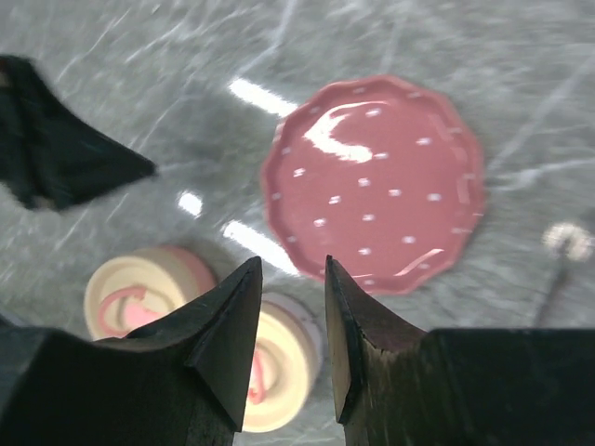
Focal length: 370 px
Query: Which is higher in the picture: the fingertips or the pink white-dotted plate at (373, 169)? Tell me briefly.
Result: The pink white-dotted plate at (373, 169) is higher in the picture.
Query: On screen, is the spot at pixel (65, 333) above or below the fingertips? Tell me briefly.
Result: In the photo, the spot at pixel (65, 333) is below the fingertips.
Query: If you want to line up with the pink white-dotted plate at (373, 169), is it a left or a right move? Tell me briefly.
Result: Right, that's it.
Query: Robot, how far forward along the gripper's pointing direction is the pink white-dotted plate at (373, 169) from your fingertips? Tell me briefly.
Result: Looks like 17.1 cm.
